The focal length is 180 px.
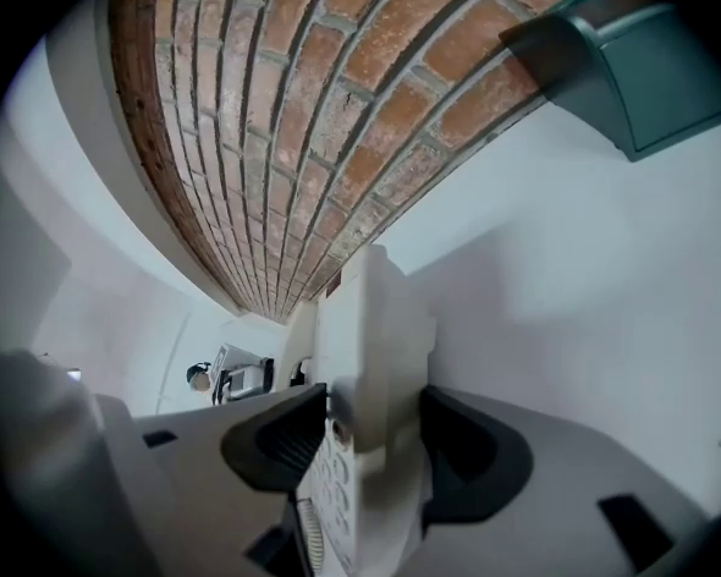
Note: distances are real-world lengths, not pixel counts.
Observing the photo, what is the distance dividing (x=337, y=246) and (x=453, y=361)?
1.249ft

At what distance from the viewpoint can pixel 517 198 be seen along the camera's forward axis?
0.398 ft

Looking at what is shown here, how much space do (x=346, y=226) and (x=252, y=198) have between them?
237 mm

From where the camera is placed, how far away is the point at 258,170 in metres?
0.303

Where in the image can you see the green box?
[640, 70]

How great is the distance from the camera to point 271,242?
53.7cm

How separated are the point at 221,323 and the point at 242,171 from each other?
2.791 m

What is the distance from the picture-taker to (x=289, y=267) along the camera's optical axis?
0.660 m

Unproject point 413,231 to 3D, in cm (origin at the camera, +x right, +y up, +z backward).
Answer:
(7.9, 8.6, -26.3)

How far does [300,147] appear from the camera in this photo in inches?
9.68

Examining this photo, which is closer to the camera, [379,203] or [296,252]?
[379,203]

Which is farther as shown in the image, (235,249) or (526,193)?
(235,249)

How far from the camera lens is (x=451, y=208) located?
7.84 inches

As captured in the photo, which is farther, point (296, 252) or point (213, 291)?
point (213, 291)

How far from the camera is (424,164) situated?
0.219 metres

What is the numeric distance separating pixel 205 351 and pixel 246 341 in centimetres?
62.3

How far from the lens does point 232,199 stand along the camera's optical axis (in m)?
0.399

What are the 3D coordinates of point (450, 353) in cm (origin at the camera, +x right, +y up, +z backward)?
(8.3, -6.1, -15.4)
